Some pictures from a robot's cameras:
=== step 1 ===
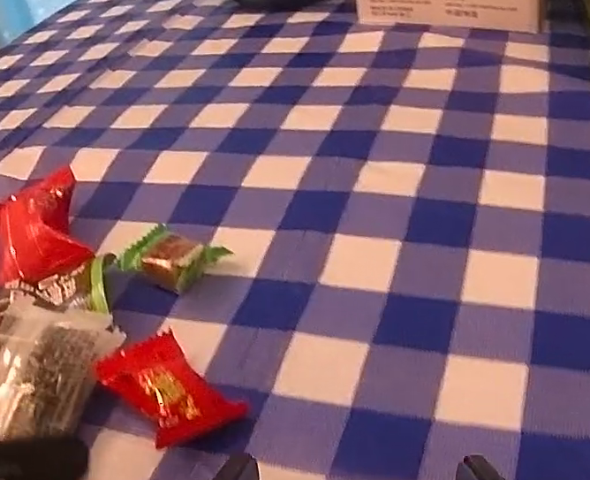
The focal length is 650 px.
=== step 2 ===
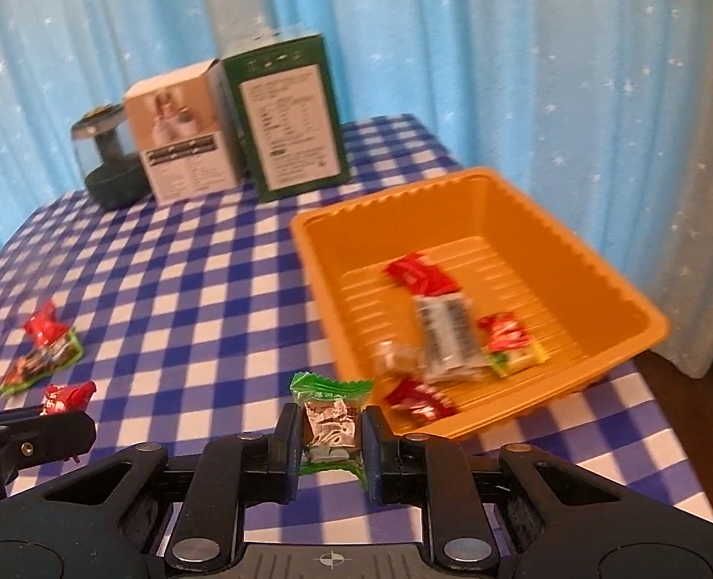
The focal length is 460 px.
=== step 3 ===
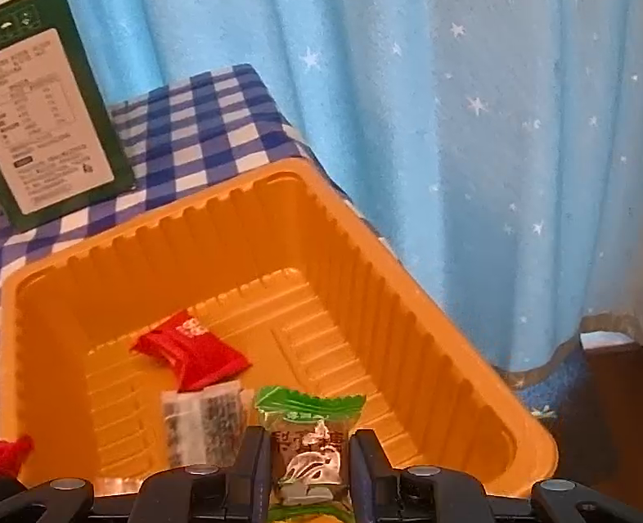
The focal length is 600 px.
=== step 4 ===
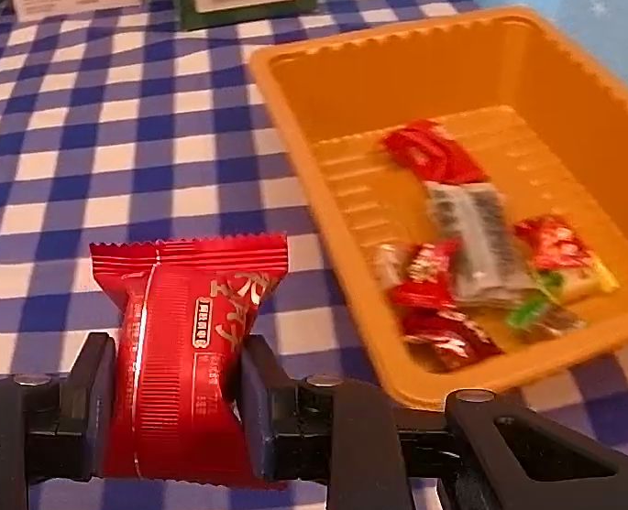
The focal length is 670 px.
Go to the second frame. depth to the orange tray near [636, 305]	0.278 meters
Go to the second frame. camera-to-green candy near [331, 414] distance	0.133 meters
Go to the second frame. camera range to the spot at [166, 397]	0.368 meters
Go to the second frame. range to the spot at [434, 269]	0.410 meters
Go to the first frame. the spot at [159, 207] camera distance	0.318 meters
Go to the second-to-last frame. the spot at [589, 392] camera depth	1.149 meters
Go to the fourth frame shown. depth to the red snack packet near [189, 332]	0.134 meters
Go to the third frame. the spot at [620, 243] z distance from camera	1.039 meters
